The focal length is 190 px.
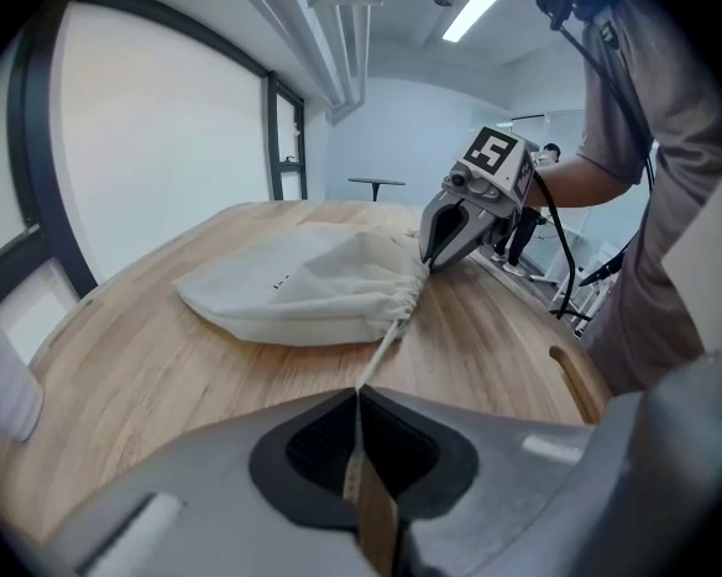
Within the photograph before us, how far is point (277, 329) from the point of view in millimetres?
135

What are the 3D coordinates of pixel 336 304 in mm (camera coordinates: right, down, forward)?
(-19, 13, 144)

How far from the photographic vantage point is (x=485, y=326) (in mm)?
165

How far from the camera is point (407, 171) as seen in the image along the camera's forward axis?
8.995ft

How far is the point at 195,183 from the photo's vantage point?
2.292ft

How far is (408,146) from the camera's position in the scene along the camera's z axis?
2.540m

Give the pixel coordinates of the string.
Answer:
(381,345)

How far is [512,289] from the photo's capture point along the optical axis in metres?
0.223

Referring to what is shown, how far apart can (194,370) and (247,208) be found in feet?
2.026

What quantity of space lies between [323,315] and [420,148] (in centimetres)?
343.9

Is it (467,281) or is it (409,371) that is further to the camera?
(467,281)

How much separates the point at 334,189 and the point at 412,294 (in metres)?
3.263

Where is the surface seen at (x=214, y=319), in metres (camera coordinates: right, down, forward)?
(-0.131, 0.027, 0.140)

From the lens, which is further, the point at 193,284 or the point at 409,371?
the point at 193,284

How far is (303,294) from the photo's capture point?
0.154m

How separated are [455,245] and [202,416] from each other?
11.26 inches

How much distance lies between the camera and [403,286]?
0.180 m

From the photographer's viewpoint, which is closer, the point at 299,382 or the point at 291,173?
the point at 299,382
